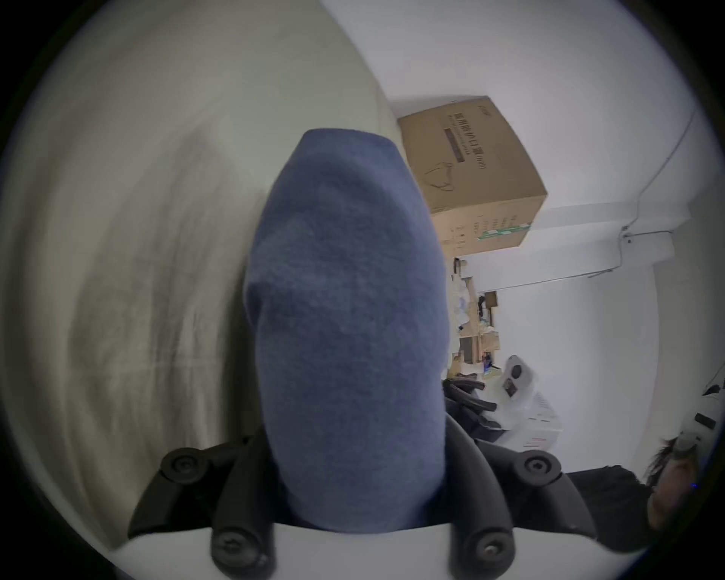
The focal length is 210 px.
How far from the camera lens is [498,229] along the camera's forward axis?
789 mm

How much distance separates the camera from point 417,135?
0.767 m

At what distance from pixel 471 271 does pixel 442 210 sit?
2.486 m

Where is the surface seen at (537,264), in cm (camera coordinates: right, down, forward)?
(250.6, -38.4, 239.7)

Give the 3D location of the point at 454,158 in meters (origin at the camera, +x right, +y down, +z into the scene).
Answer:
(0.354, -0.512, 0.681)

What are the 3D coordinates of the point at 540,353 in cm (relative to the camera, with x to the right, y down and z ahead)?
(265.3, 93.4, 240.8)

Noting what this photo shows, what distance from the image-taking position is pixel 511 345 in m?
2.640

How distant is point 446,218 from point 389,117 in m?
0.425

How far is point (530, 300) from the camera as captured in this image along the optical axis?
2.566 metres

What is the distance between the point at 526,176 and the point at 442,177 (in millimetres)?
321

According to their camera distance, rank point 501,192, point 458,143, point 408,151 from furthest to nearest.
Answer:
point 408,151, point 458,143, point 501,192

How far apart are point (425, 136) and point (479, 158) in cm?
26.2

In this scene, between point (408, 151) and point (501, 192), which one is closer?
point (501, 192)

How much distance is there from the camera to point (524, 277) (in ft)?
8.155

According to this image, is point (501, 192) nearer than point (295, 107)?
No

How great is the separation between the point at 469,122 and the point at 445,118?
12.0cm

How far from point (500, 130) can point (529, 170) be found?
9.37 inches

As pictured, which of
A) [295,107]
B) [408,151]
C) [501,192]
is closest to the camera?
[295,107]

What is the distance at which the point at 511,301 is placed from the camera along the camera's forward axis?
271.4 centimetres

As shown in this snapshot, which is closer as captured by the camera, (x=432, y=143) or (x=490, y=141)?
(x=490, y=141)

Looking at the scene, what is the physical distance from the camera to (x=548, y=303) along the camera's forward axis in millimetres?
2426

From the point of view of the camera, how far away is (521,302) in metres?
2.634

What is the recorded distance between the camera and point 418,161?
748 mm
